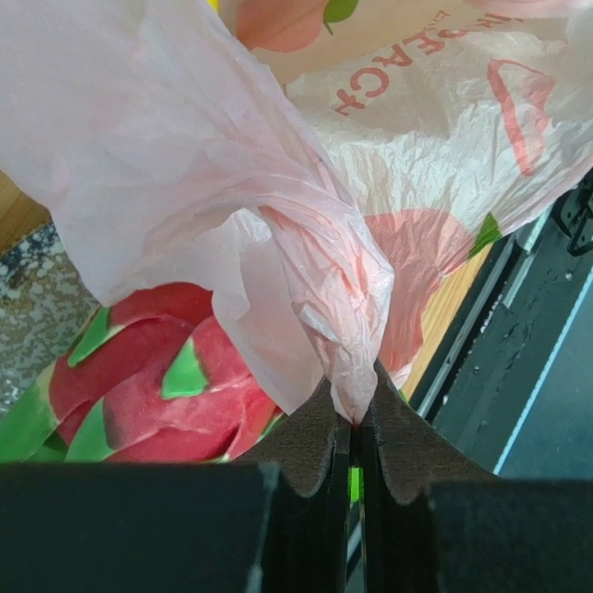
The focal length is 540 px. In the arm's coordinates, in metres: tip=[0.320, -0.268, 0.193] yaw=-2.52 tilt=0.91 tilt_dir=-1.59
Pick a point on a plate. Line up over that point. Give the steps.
Plate: pixel (13, 319)
Spot straight below the gripper: (156, 285)
Gap right in the picture: about -0.069 m
Gap up in the picture: about -0.009 m
Picture right, in the arm's axes = (cos(yaw), sin(yaw)) = (cos(-2.52), sin(-2.52)) = (-0.813, -0.582)
Picture up, in the arm's axes = (-sin(yaw), cos(yaw)) = (0.582, -0.813)
Move = gap right * picture right + gap up * picture up = -0.069 * (-0.813, -0.582) + (-0.009) * (0.582, -0.813) = (0.051, 0.047) m
Target = tip + move = (0.320, -0.268) + (0.051, 0.047) = (0.371, -0.221) m
Length of the move = sqrt(0.051^2 + 0.047^2) = 0.069 m
Lined up to begin with (within 0.02 m)? 0.069 >= 0.02, so no
